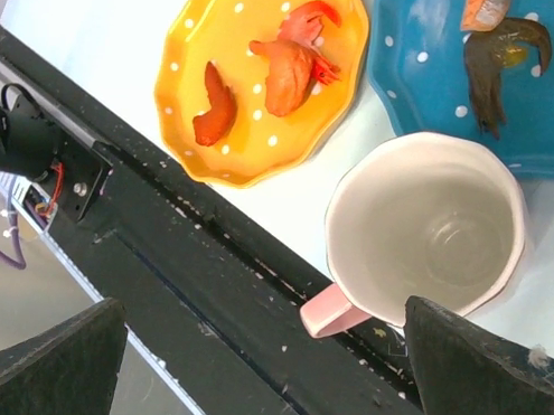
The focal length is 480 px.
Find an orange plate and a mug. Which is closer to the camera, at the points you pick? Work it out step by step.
Orange plate: pixel (233, 13), depth ≈ 40.3 cm
Mug: pixel (424, 218), depth ≈ 27.6 cm
Depths: 27.6 < 40.3
Closer: mug
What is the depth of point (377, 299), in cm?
22.0
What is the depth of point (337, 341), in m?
0.34
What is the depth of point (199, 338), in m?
0.40
